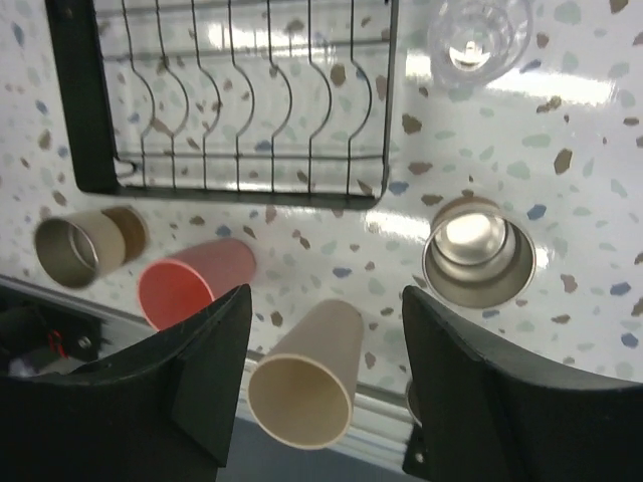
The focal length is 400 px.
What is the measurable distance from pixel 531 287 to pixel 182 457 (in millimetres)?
353

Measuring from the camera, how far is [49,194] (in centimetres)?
47.0

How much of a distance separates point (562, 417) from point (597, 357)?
39.3cm

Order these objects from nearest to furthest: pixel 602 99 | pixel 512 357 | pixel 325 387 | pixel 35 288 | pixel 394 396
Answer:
pixel 512 357
pixel 602 99
pixel 325 387
pixel 394 396
pixel 35 288

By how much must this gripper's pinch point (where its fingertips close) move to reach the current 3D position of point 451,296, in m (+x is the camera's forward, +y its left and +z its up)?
(0.159, -0.097, -0.021)

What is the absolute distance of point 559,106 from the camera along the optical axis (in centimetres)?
31.2

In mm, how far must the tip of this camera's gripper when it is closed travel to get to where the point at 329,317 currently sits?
223

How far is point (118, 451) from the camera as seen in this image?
0.195ft

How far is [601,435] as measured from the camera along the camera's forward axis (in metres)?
0.045

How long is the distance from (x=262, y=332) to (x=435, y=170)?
0.847ft

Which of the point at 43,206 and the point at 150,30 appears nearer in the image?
the point at 150,30

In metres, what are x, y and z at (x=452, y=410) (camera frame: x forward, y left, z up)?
(0.087, -0.027, -0.036)

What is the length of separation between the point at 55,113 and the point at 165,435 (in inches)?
19.26

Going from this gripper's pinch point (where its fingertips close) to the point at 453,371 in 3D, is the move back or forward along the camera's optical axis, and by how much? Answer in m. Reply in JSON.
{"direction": "back", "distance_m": 0.062}

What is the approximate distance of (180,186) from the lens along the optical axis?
0.419 meters

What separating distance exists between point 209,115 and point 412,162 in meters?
0.203

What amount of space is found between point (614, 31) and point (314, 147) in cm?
24.8

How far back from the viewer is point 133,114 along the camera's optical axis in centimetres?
40.9

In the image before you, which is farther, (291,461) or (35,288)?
(35,288)

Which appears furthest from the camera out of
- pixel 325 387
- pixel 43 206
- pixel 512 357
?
pixel 43 206

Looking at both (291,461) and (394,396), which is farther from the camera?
(291,461)

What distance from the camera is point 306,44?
34.6cm

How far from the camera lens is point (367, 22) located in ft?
1.078

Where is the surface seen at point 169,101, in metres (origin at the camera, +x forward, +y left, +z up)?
(0.395, 0.161, 0.146)

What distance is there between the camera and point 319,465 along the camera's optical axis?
48.3 centimetres

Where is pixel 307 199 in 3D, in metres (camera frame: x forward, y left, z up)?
(0.367, 0.020, 0.044)

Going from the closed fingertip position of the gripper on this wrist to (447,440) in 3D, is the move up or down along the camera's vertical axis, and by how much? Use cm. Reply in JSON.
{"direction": "down", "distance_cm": 2.7}
